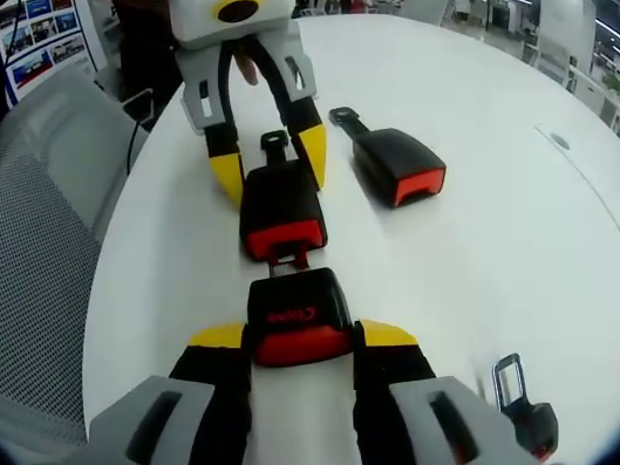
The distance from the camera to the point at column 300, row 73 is 0.154 metres.
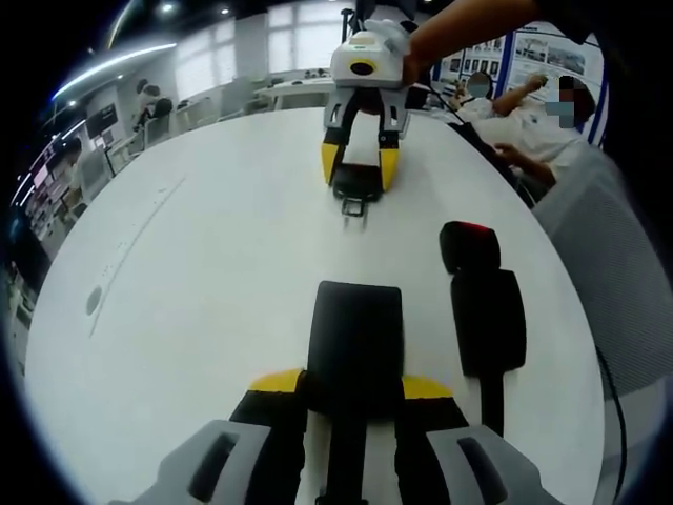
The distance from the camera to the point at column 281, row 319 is 0.149 metres.
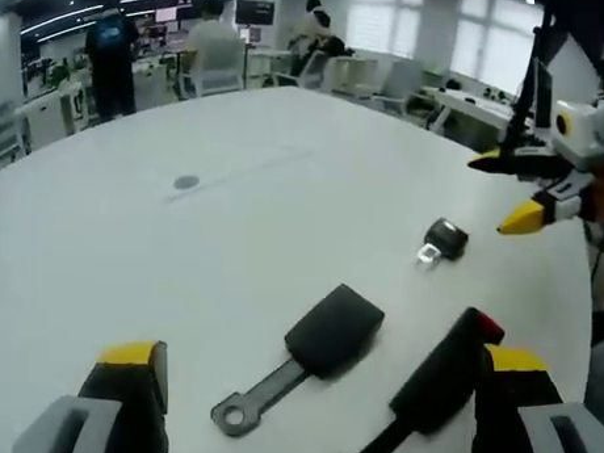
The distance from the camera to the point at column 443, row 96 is 1.873 metres.
